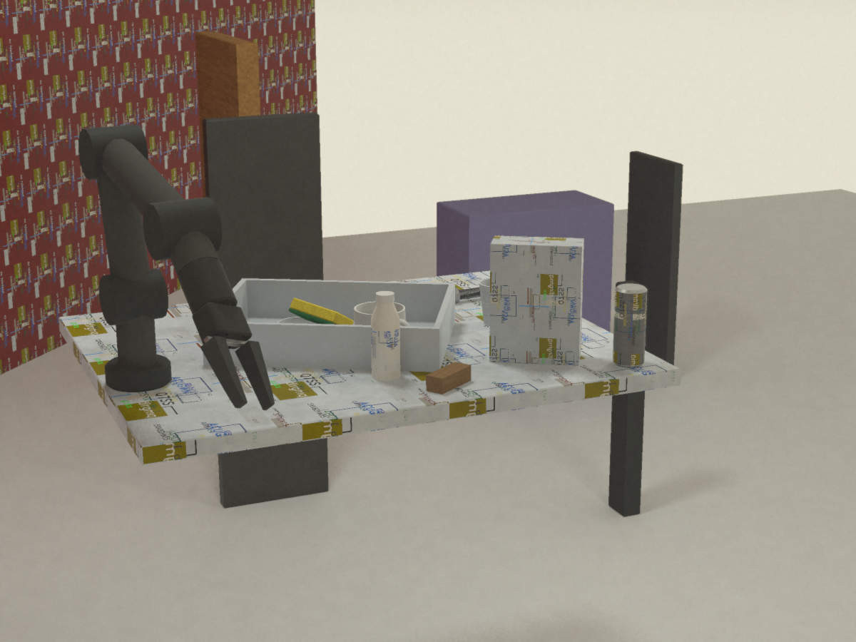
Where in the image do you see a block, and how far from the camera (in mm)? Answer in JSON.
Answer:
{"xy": [448, 378], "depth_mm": 2280}

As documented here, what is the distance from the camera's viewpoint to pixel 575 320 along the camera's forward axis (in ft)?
7.845

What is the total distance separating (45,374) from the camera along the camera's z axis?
506.1cm

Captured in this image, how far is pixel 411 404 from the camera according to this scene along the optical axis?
222.9 centimetres

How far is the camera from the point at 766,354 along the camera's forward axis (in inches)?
207.23

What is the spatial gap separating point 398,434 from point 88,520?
1047mm

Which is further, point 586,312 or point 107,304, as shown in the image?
point 586,312

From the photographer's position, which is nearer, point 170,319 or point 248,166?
point 170,319

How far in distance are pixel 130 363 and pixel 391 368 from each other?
1.373ft

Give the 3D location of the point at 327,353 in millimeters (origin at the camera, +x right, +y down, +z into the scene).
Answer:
(-168, 54, 2393)

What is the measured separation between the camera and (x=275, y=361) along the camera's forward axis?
2407 mm

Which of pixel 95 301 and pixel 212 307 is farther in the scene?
pixel 95 301

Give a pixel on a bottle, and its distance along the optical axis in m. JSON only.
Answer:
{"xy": [385, 338], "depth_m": 2.319}

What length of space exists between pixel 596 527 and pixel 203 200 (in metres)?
2.059

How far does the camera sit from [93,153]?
222.4cm

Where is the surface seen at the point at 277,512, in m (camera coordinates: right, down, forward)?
(-0.408, 0.521, 3.900)

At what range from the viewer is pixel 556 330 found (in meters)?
2.401

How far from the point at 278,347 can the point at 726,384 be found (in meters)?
2.837

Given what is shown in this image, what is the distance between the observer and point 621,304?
2.373 m
